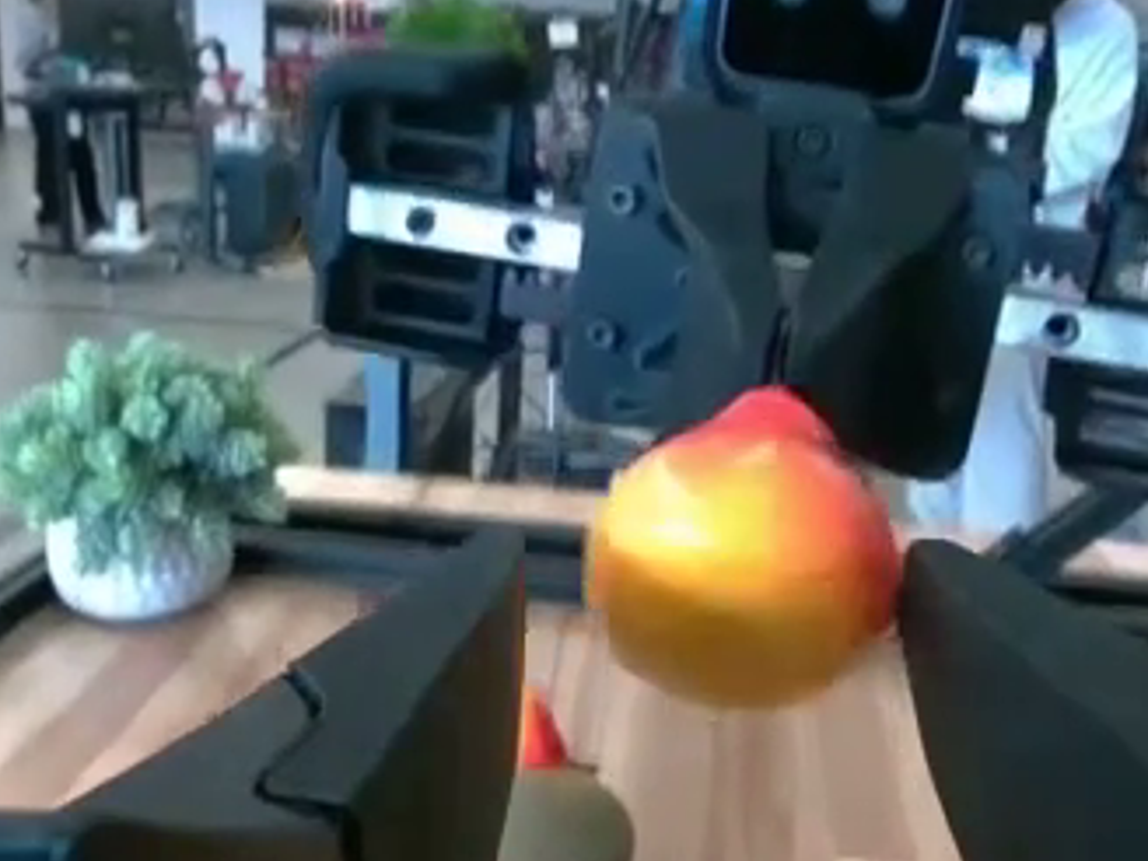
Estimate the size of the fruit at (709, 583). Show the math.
Real size ≈ 3.1 cm
Edge pixels: (611, 641), (874, 487)
Size in the image = √((874 − 611)² + (641 − 487)²) = 305 px
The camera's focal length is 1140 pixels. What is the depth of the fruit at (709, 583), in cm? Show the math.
Distance = focal length × real size / size in the image = 1140 × 3.1 / 305 = 11.6 cm
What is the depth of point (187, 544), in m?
0.585
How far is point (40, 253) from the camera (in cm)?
546.2
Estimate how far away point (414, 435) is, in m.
1.933
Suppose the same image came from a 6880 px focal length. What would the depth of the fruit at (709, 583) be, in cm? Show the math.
Distance = focal length × real size / size in the image = 6880 × 3.1 / 305 = 69.9 cm
